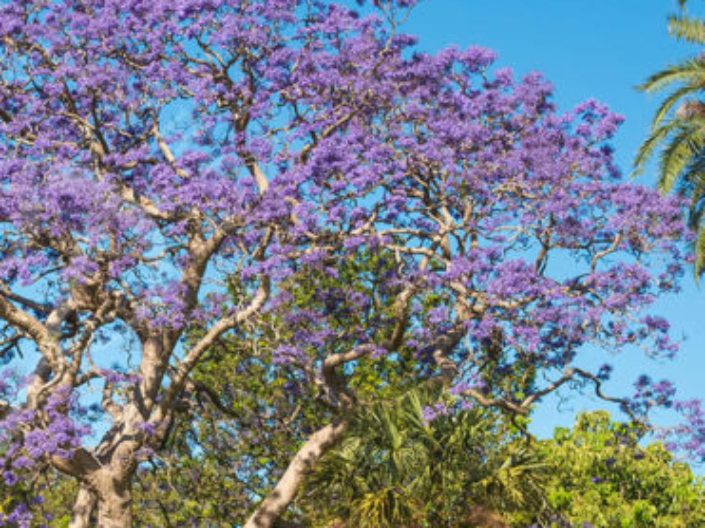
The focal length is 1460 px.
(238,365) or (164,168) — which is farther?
(238,365)

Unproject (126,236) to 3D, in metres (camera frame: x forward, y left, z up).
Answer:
(21.70, 3.39, 0.41)

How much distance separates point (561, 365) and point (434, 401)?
7.00ft

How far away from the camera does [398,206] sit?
2284 centimetres

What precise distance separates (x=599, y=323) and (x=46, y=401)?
332 inches

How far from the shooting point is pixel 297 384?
23949mm

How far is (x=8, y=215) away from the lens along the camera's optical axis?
21.2 metres

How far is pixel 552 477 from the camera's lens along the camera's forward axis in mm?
37819

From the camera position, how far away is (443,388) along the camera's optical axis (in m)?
22.6

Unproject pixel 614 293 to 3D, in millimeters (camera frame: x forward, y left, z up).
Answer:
(22929, -4033, -474)

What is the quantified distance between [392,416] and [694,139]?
8.36 meters

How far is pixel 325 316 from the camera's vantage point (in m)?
22.6

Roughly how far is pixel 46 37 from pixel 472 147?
22.9 feet

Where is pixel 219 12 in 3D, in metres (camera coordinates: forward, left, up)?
(23.17, 2.11, 3.95)

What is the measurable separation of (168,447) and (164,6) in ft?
25.0

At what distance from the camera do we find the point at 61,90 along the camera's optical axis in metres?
23.2

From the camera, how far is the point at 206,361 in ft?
85.5

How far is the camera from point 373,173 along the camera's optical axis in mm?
21547

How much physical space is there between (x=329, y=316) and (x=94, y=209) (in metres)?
4.10
